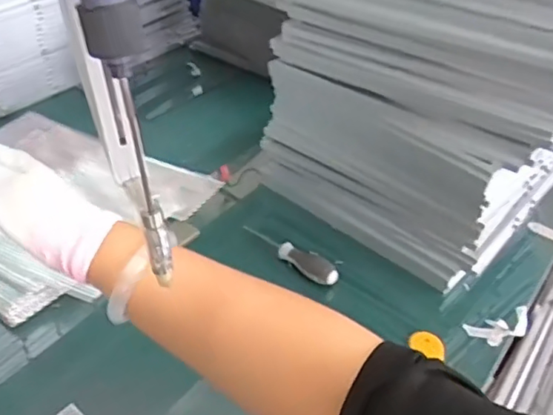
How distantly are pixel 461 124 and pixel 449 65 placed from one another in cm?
6.4

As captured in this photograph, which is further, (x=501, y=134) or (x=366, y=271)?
(x=366, y=271)

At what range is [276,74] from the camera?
787 mm

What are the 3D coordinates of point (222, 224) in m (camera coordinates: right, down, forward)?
(-0.089, 0.029, 0.953)

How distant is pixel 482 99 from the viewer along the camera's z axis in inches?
23.44

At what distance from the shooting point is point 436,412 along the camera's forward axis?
1.052 feet

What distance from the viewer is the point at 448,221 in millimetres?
693

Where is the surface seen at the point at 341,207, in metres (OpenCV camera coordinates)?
(0.092, -0.001, 0.812)

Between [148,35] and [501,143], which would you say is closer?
[501,143]

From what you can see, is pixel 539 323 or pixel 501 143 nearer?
pixel 501 143

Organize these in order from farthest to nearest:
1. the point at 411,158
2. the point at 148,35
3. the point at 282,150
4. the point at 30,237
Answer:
1. the point at 148,35
2. the point at 282,150
3. the point at 411,158
4. the point at 30,237

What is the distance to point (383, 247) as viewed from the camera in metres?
0.79

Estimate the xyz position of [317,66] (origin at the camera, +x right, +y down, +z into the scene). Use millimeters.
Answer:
(50, -171, 697)

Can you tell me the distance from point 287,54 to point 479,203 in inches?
11.38

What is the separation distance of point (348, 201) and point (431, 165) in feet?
0.53

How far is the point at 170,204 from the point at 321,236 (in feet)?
0.76

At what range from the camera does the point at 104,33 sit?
26.0cm

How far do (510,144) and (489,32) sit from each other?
0.11 m

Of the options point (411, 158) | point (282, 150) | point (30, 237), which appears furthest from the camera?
point (282, 150)

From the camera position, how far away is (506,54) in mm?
560

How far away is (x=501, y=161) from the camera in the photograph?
600mm

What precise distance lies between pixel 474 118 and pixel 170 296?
0.38 m

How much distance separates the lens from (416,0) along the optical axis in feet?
1.97
